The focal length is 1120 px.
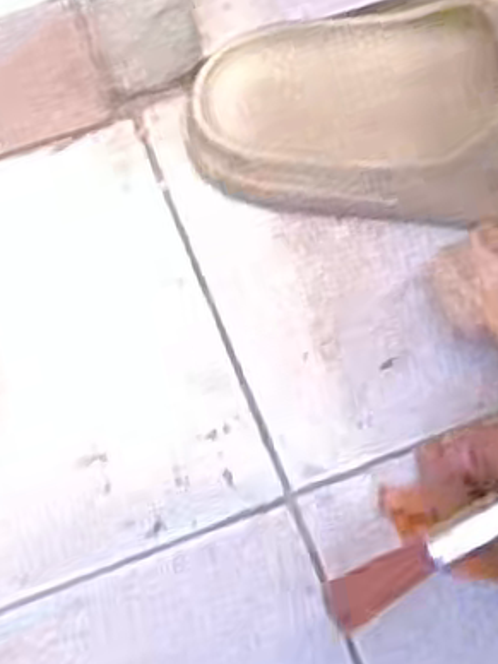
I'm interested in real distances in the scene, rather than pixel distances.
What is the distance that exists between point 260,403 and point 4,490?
4.69 inches

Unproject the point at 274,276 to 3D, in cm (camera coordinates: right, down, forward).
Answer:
(1.2, -2.7, 54.2)

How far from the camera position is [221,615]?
48.1 centimetres

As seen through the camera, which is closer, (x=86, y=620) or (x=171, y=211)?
(x=86, y=620)

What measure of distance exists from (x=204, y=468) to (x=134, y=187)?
14.8cm

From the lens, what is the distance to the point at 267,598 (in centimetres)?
48.3

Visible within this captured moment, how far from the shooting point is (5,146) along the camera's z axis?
558 mm

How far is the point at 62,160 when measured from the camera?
1.869ft

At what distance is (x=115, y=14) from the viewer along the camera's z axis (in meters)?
0.510

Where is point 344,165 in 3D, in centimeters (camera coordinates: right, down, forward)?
(4.4, -7.8, 51.5)

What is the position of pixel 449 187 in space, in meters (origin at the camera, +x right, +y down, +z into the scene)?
(0.093, -0.067, 0.516)

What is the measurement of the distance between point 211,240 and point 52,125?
0.100 meters

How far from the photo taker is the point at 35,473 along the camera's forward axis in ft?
1.660

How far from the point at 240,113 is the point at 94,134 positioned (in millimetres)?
84

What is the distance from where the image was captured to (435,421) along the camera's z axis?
50.7cm

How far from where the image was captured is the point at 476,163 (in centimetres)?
50.9

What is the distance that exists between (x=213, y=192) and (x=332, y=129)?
0.073 metres

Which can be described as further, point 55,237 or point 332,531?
point 55,237

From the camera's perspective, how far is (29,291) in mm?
552

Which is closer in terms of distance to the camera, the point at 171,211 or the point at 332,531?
the point at 332,531

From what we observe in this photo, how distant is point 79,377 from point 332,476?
0.411ft
